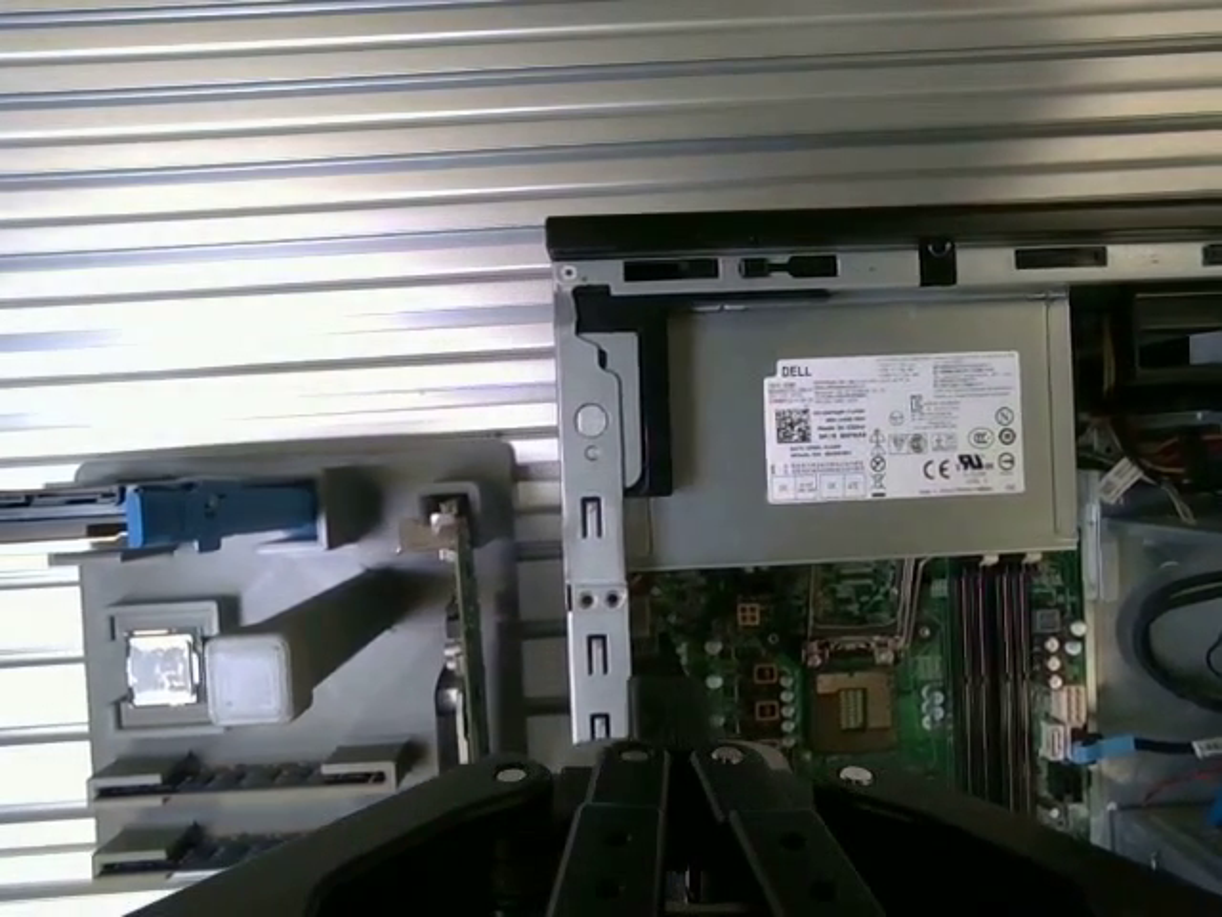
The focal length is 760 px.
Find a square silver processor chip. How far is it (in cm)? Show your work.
Pixel: (163, 660)
Endpoints: (163, 631), (163, 705)
Size in the image = 705 - 631 = 74 px
True size ≈ 3.6 cm
Depth = focal length * true size / size in the image = 760 * 3.6 / 74 = 37.0 cm
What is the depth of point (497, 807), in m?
0.098
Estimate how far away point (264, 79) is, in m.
0.378
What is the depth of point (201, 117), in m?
0.378
